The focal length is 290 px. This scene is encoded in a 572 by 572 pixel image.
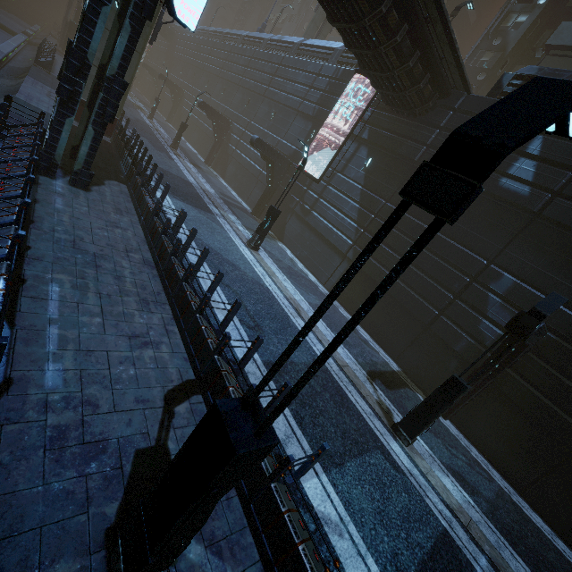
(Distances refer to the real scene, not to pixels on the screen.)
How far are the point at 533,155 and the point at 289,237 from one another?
13.4m

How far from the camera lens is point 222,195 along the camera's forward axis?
22.3 metres

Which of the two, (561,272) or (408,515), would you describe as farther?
(561,272)

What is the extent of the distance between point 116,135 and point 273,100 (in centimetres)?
1467

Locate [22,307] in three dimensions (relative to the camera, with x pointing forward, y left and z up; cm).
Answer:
(491, 452, -36)

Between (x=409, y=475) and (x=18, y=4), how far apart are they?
124 metres

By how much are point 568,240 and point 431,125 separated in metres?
8.40

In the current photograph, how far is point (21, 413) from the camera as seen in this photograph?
3.70 metres

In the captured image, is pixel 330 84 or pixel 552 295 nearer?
pixel 552 295

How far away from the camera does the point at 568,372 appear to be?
963 centimetres

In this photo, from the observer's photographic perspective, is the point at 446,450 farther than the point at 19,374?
Yes

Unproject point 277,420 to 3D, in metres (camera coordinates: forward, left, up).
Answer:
(6.21, 0.18, -2.92)

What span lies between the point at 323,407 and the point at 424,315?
7.96 metres

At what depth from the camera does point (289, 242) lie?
20391 millimetres

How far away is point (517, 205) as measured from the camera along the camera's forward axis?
37.8 ft

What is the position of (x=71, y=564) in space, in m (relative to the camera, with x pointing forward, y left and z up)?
(2.92, 2.19, -2.84)

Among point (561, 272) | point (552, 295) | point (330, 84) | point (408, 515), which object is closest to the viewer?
point (408, 515)

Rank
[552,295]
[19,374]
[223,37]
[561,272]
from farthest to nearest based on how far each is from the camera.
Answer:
[223,37] → [561,272] → [552,295] → [19,374]

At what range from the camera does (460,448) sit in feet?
33.8

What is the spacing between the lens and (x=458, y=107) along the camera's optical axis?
46.0 ft

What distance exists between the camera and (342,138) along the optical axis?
18.8 metres

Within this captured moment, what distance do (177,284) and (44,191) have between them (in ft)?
16.5

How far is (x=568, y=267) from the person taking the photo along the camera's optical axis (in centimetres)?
1028
